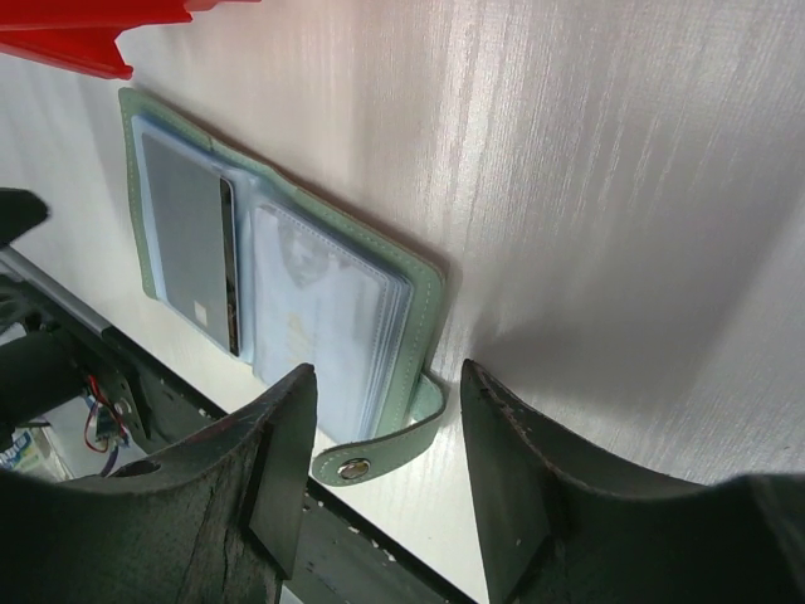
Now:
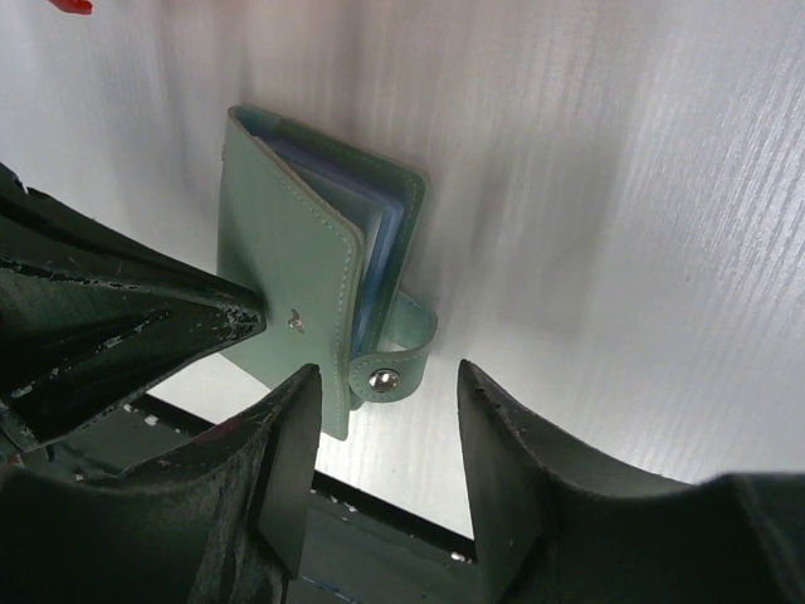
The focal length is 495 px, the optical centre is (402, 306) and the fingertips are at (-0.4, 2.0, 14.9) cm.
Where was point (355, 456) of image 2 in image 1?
[394, 512]
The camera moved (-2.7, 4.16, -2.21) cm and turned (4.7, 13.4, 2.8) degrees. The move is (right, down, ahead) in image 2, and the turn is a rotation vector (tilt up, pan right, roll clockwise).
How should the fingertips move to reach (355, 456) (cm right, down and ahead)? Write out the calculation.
In image 1: (394, 512)
Lens distortion: small
Without the rotation = (394, 512) rotated by (-4.7, -13.4, -2.8) degrees = (285, 572)
Disparity in y = 572 - 456 = 116 px
Pixels from centre = 572 - 306 = 266 px
Depth = (focal length * move down - pixels from centre * move ahead) / disparity = (495 * 4.16 - 266 * (-2.21)) / 116 = (2059.2 - (-587.86)) / 116 = 2647.06 / 116 = 22.8 cm
Right of the camera = (x - centre x) * depth / focal length = (355 - 402) * 22.8 / 495 = -2.2 cm
Down from the camera = (y - centre y) * depth / focal length = (456 - 306) * 22.8 / 495 = 6.9 cm
Offset = (right, down, depth) - fingertips = (-2.2, 6.9, 22.8) - (-0.4, 2.0, 14.9) = (-1.8, 4.9, 7.9) cm
Between the fingers? no
